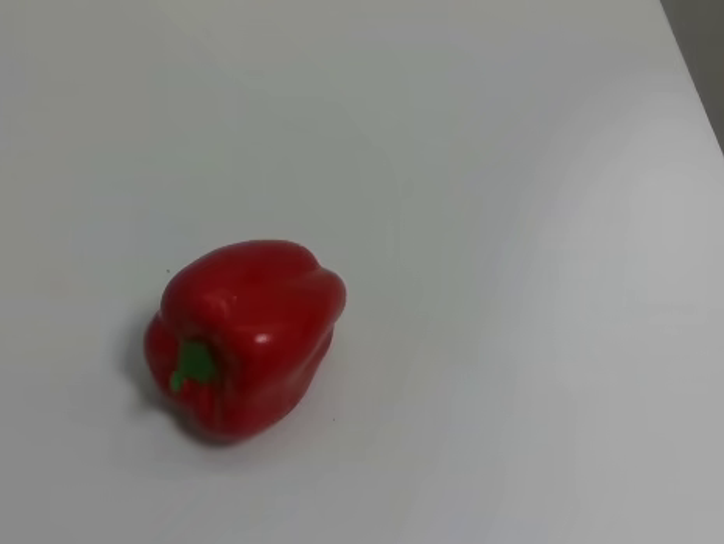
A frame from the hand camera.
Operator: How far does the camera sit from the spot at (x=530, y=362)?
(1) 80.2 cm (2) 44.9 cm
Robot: (2) 44.9 cm
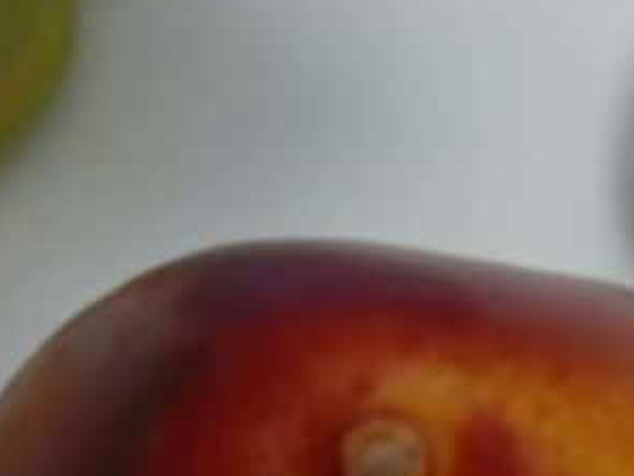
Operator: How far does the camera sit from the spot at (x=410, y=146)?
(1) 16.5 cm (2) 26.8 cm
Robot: (2) 26.8 cm
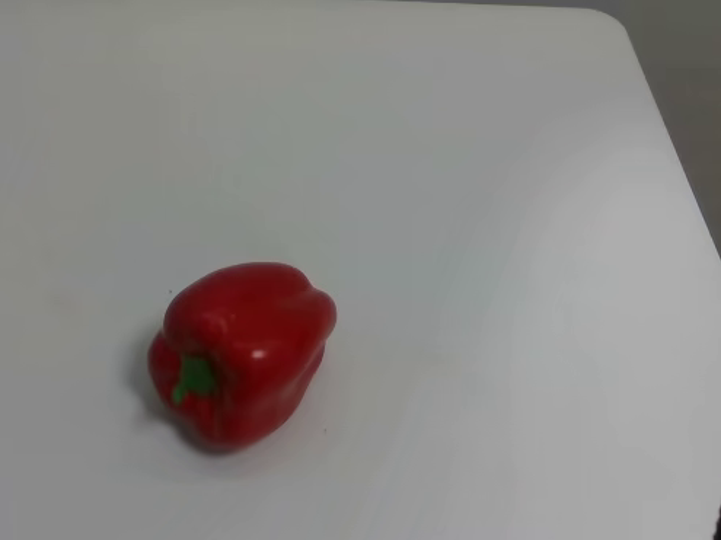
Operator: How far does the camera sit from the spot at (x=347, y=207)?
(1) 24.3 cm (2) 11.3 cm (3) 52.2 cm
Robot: (3) 52.2 cm
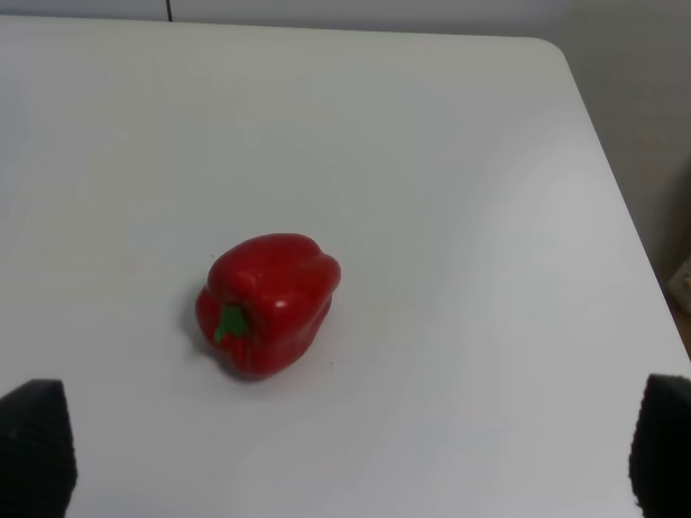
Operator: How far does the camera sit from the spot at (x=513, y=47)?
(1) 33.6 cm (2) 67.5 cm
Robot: (2) 67.5 cm
